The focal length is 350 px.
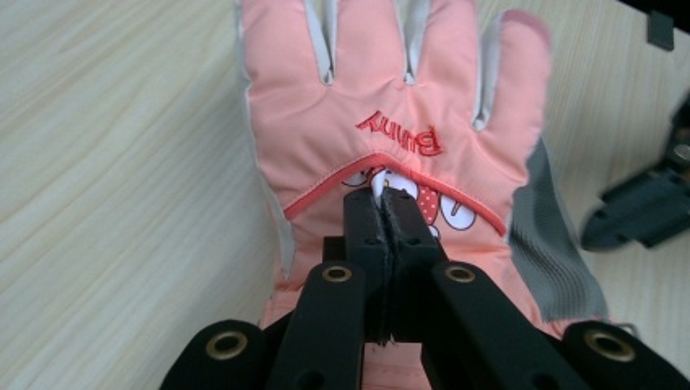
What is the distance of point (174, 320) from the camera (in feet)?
0.49

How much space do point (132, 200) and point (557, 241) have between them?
22.7 centimetres

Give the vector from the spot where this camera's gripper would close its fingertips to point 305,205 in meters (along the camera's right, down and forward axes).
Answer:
(-0.023, -0.004, 0.008)

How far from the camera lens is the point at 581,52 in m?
0.28

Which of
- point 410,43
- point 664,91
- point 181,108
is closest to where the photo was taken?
point 410,43

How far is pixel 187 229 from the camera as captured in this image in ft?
0.55

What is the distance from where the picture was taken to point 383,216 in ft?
0.33

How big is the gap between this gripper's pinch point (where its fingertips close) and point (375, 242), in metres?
0.03

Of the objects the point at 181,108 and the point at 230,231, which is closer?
the point at 230,231

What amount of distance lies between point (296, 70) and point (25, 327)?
5.84 inches

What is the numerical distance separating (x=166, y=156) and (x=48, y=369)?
0.10 metres

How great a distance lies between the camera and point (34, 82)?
0.19m

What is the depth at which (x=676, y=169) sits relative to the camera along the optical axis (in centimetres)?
13.7

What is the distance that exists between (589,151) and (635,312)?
10.4 cm

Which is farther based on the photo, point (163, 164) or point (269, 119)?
point (163, 164)

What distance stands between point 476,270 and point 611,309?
168mm

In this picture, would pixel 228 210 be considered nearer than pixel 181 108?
Yes

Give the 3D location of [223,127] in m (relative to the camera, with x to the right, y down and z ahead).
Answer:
(-0.067, -0.037, 0.194)

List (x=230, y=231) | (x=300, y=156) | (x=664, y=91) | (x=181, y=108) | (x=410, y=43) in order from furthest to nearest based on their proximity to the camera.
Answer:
(x=664, y=91), (x=181, y=108), (x=230, y=231), (x=410, y=43), (x=300, y=156)

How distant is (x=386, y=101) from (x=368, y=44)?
2.7 centimetres

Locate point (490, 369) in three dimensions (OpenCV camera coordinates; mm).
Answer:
(20, 25, 49)

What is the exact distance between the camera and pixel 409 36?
0.15m

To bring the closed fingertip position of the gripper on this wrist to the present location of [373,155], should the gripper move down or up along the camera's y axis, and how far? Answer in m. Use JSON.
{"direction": "up", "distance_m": 0.021}

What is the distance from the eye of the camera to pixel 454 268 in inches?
2.93

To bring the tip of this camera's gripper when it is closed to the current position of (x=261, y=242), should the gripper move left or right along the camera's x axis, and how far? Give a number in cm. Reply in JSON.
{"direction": "left", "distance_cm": 5.0}

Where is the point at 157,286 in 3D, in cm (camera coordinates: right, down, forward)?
(-8.3, 4.0, 15.4)

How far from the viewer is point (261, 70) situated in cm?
12.8
